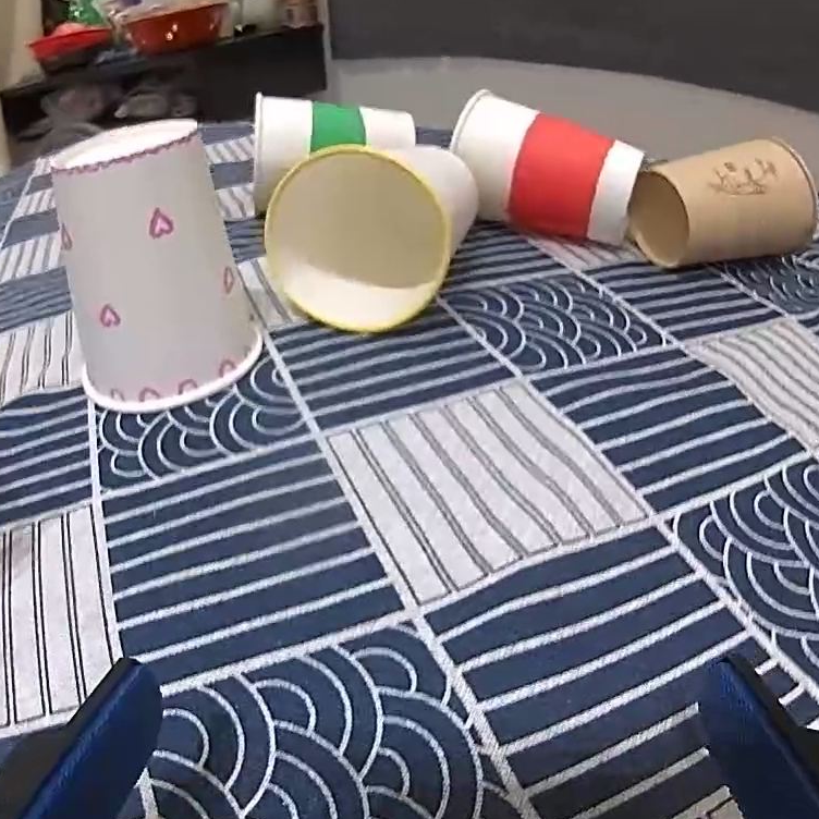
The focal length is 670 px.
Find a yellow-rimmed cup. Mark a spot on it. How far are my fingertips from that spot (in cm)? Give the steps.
Where the fingertips would meet: at (426, 661), depth ~ 12.9 cm
Yellow-rimmed cup: at (366, 231), depth ~ 23.5 cm
Forward = object depth - fingertip depth = 23.5 - 12.9 = 10.6 cm
Right of the fingertips ~ -2.1 cm
Down from the fingertips ~ -12.7 cm
Total distance = sqrt(forward**2 + right**2 + down**2) = sqrt(10.6**2 + (-2.1)**2 + (-12.7)**2) = 16.7 cm
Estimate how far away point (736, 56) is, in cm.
75.5
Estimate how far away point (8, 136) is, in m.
1.06
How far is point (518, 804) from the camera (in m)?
0.12
